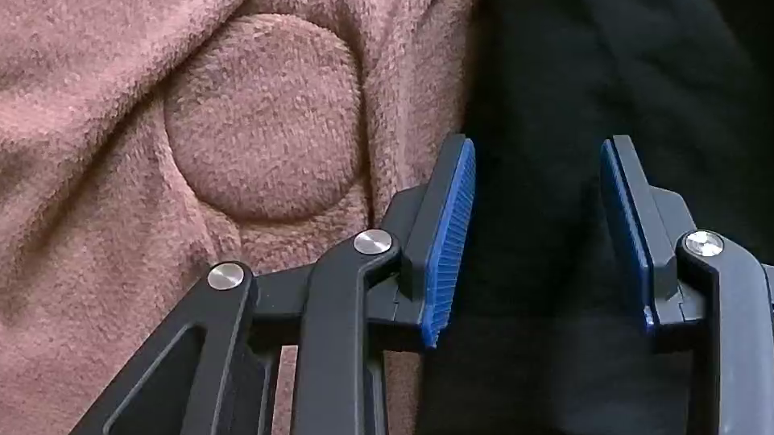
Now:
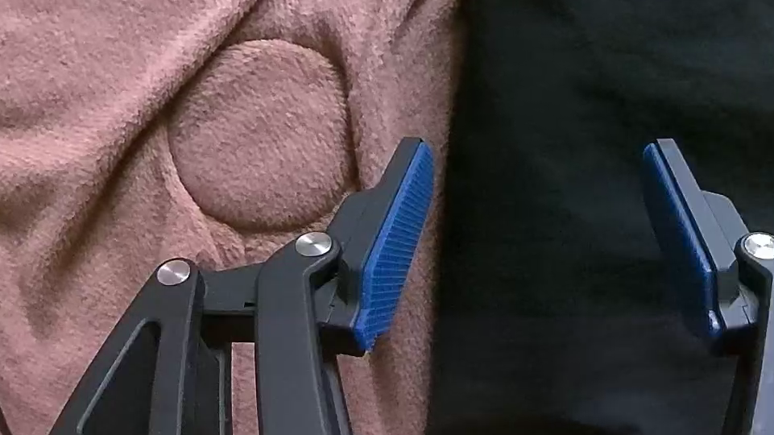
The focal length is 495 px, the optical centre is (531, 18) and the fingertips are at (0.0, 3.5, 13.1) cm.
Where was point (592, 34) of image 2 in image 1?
[614, 41]
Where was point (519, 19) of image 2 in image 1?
[541, 20]
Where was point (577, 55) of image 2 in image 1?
[597, 61]
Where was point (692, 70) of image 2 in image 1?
[704, 83]
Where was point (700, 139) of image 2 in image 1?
[702, 152]
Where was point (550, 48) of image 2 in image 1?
[570, 52]
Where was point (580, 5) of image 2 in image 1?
[605, 11]
